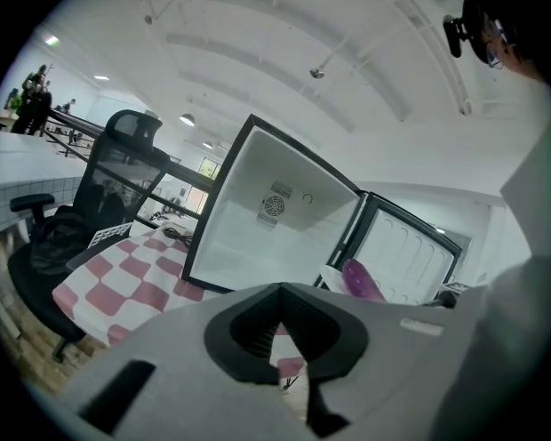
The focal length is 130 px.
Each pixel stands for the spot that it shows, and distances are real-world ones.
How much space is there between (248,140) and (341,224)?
37.5cm

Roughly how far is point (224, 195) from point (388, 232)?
0.487 meters

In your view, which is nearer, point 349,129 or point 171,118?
point 349,129

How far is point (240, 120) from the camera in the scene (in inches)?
141.05

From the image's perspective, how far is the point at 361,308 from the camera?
63 millimetres

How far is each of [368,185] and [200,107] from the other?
206.52 inches

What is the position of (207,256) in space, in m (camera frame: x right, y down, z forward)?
(-0.238, 0.127, 0.433)

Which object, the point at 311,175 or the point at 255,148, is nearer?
the point at 255,148

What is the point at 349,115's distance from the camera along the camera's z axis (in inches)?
94.63

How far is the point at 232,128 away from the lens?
12.905 ft

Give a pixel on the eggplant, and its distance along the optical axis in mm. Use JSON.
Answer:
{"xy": [363, 281], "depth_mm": 185}

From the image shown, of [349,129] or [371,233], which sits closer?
[371,233]

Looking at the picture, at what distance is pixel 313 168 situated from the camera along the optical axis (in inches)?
13.99

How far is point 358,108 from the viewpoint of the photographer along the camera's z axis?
2.150 meters

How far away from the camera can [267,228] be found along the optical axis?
57.2cm

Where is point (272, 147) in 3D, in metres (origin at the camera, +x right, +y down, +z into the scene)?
(-0.008, -0.193, 0.327)

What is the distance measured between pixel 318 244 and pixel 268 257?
238 millimetres

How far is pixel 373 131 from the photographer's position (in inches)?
87.14
